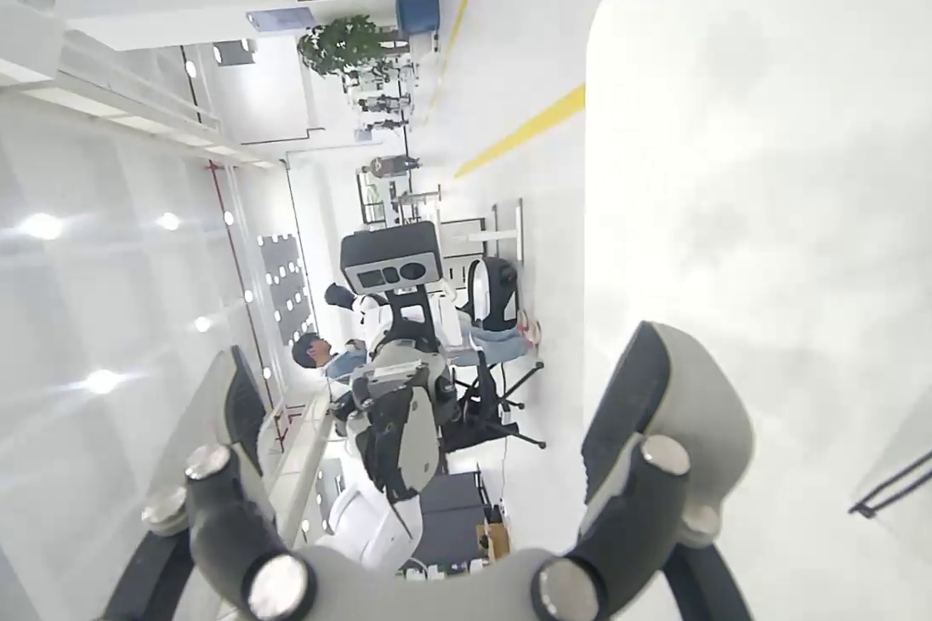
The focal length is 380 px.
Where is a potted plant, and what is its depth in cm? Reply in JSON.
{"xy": [350, 42], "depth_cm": 482.5}
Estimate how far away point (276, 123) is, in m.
6.634
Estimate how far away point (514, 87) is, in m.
2.588
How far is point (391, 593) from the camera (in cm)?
6.0
